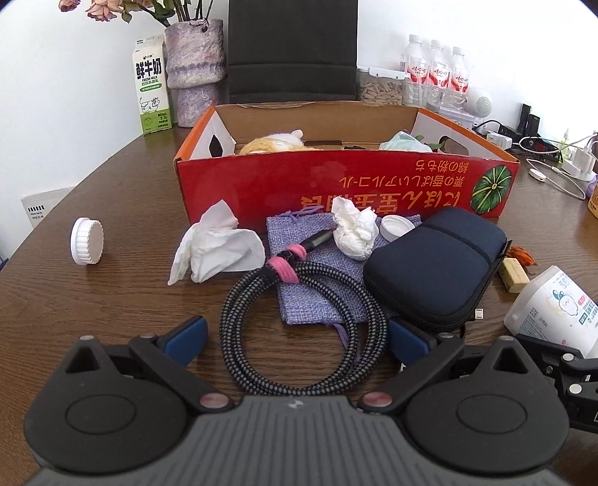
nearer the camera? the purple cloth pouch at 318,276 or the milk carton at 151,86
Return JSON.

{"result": "purple cloth pouch"}

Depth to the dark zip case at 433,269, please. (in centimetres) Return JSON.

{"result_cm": 14.9}

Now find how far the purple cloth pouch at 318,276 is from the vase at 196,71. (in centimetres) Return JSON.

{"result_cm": 50.7}

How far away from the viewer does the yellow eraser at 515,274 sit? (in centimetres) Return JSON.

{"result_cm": 17.1}

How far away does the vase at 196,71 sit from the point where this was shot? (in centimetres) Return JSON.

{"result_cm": 44.5}

